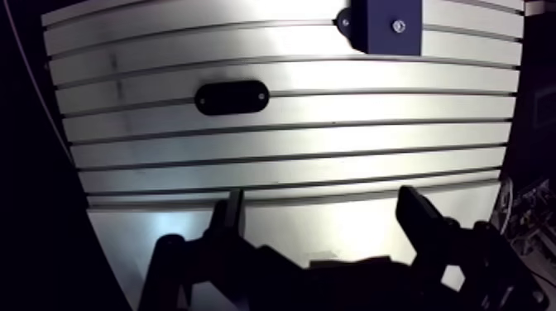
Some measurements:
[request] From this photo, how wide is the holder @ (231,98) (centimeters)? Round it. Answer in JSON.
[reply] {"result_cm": 5}
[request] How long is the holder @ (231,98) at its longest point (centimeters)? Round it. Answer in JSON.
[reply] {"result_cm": 10}
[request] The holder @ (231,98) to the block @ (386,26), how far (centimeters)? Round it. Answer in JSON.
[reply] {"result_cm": 22}
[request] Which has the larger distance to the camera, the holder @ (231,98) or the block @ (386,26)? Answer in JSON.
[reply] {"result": "holder"}
